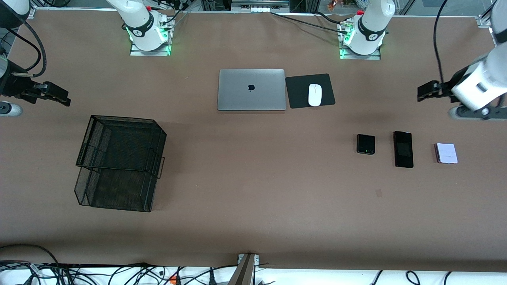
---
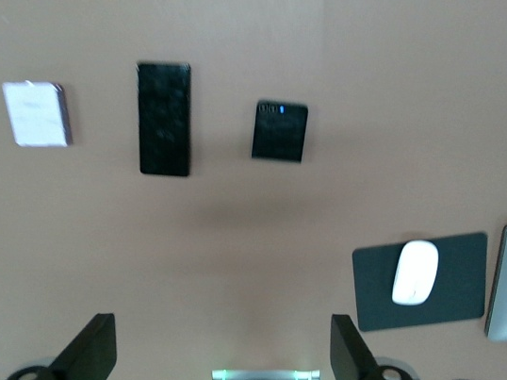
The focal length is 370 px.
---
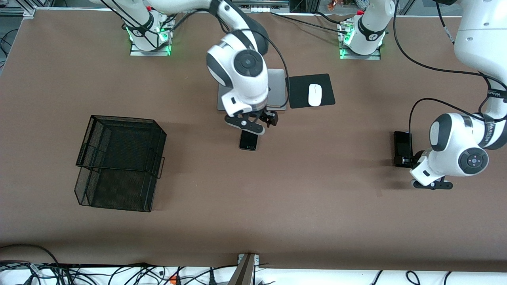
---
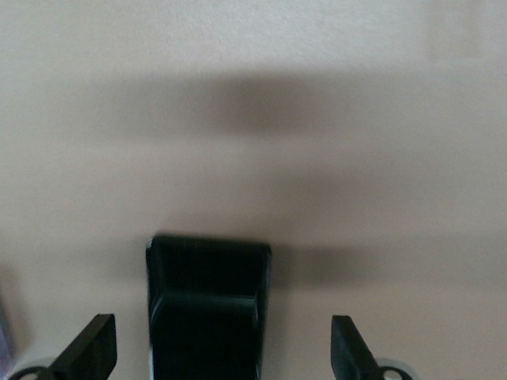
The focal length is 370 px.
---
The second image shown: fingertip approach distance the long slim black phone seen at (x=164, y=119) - 34.9 centimetres
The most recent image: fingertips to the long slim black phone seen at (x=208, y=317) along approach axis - 4.0 centimetres
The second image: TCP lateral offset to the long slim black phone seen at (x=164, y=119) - 10.4 centimetres left
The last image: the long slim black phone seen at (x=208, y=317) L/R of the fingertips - left
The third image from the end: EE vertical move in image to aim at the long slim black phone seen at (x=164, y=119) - up
